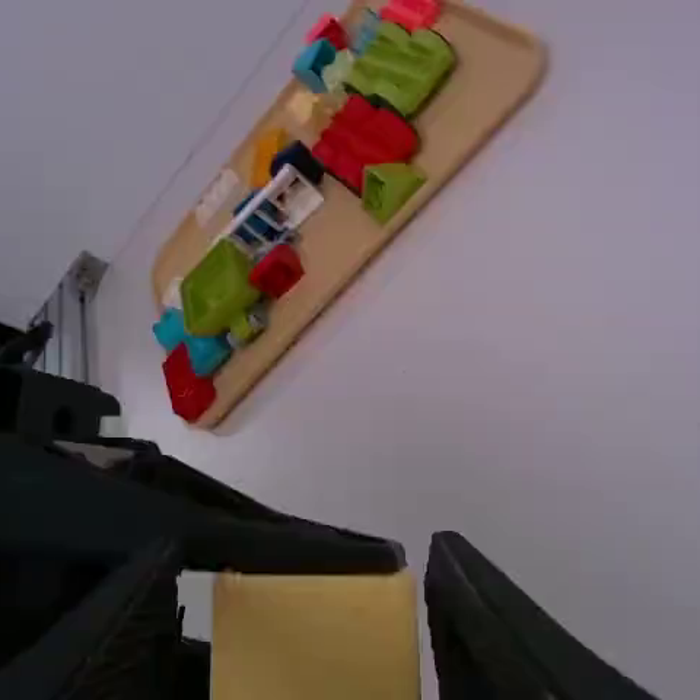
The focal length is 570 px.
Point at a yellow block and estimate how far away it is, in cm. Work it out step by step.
Location: (315, 642)
Edge pixels: (212, 634), (416, 634)
Apparent size = 416 − 212 = 204 px
Physical size ≈ 3.3 cm
Depth = focal length × physical size ÷ apparent size = 570 × 3.3 ÷ 204 = 9.2 cm
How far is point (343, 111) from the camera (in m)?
0.449
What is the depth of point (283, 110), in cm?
57.0
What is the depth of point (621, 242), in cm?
28.2
